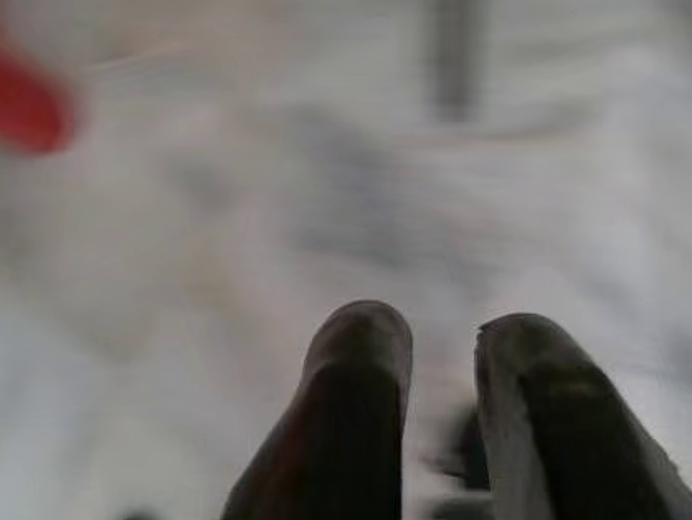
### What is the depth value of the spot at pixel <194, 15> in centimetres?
approximately 79.7 centimeters

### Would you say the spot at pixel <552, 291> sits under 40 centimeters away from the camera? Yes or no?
no

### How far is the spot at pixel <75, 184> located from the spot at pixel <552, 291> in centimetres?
approximately 54.7 centimeters

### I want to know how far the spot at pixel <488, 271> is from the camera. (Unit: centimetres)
approximately 66.6 centimeters

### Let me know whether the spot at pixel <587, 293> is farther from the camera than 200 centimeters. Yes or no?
no

